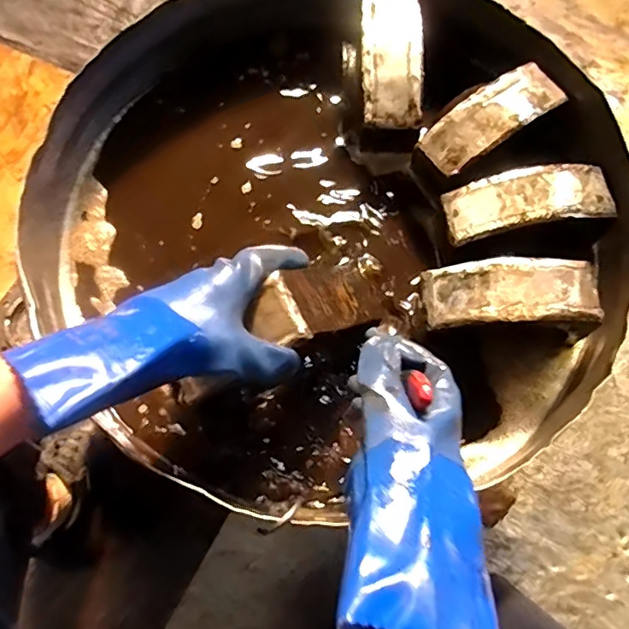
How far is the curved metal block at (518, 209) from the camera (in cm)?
51.3
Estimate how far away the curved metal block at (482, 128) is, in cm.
54.8
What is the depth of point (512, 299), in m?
0.470
